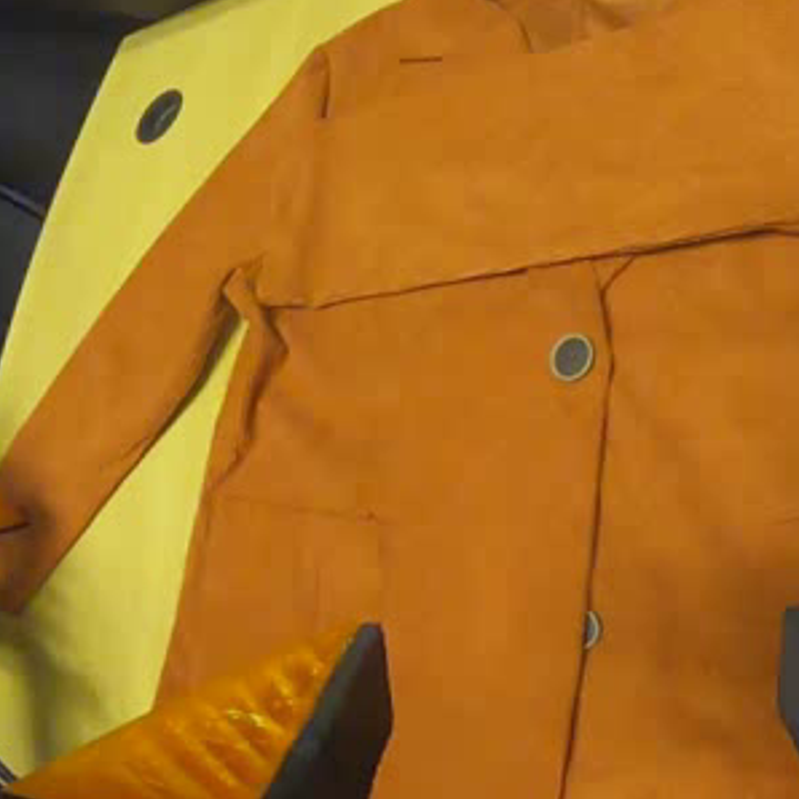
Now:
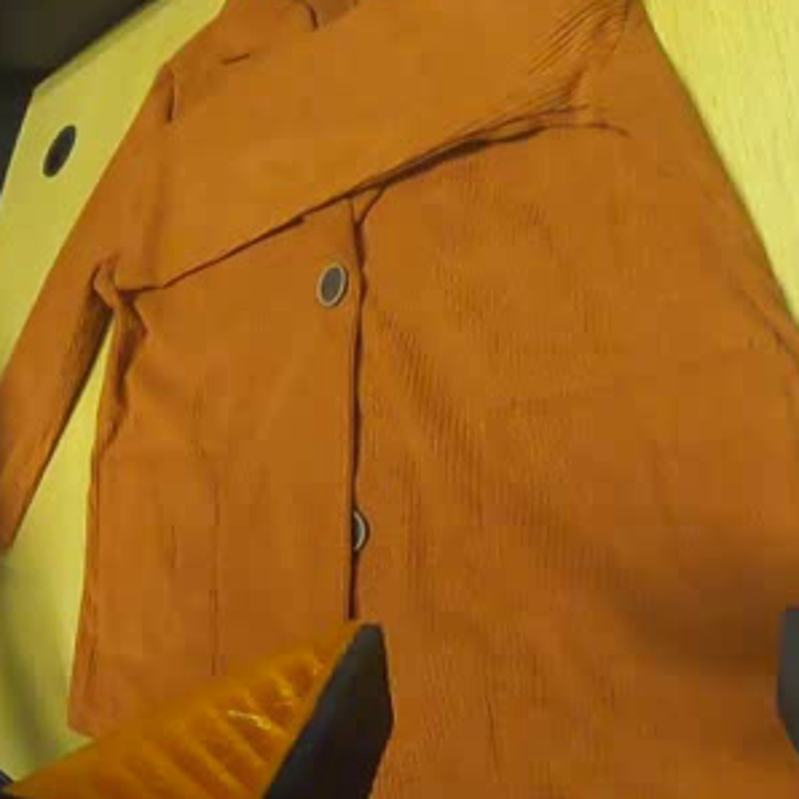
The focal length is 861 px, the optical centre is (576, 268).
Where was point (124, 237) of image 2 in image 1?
[267, 241]
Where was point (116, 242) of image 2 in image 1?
[256, 245]
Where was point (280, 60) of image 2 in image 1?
[484, 76]
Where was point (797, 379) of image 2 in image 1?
out of view
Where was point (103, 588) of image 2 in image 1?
[205, 637]
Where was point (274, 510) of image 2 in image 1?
[473, 598]
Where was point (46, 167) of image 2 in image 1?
[140, 132]
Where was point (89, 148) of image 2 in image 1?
[204, 123]
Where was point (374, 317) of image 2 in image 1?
[624, 402]
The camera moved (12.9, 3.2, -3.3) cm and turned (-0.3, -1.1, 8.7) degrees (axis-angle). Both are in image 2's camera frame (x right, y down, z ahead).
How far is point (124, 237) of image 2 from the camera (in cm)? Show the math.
Same point in image 1: (267, 241)
Lens distortion: too large to triangulate
Estimated depth ~ 52.8 cm
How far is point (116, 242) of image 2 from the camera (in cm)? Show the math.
Same point in image 1: (256, 245)
Lens distortion: too large to triangulate
Estimated depth ~ 53.3 cm
